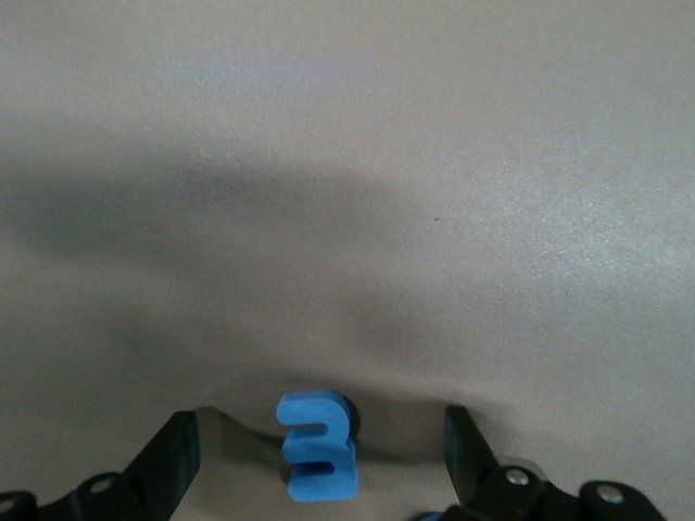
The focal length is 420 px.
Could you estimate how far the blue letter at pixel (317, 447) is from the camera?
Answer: about 14.0 centimetres
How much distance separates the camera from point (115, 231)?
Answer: about 14.6 centimetres
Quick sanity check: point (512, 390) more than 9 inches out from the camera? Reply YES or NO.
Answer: NO
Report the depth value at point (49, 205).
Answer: about 14.7 centimetres
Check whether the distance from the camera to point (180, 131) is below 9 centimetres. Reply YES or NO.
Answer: NO
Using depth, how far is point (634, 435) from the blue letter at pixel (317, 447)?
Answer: about 10.6 centimetres
